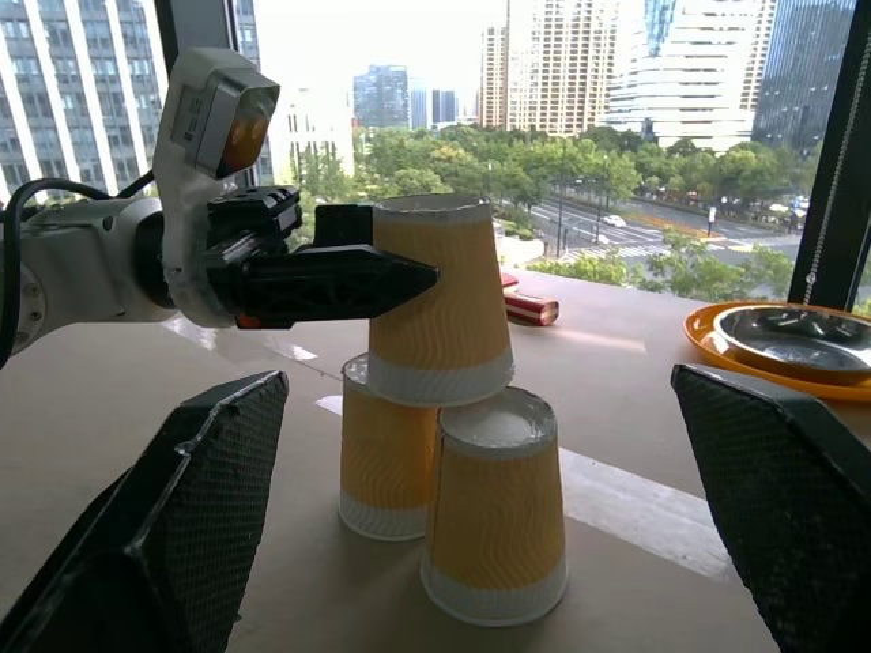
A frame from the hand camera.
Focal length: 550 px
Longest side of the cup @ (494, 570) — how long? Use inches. 3.9 in.
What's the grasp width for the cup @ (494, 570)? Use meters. 0.060 m.
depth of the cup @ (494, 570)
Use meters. 0.239 m.
